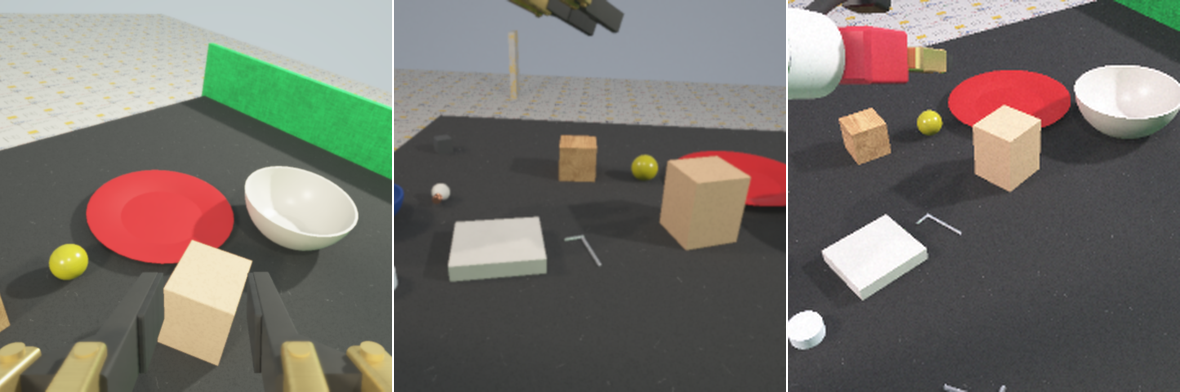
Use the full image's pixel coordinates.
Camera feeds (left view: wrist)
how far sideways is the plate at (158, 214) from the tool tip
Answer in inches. The horizontal offset in the image from the tool tip to the plate at (158, 214) is 3.8 in to the left.
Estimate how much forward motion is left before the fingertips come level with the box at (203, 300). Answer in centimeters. Measured along the approach axis, the fingertips are short of the box at (203, 300) by 18.2 cm.
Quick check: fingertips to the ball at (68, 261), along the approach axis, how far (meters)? Only counting the approach direction, the ball at (68, 261) is forward of the fingertip plane by 0.261 m.
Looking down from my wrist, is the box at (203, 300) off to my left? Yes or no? yes
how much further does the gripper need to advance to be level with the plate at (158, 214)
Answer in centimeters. Looking down the gripper's axis, the fingertips are behind the plate at (158, 214) by 41.1 cm.
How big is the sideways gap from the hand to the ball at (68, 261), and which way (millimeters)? For the fingers to line up with the ball at (68, 261), the hand should shift 174 mm to the left.
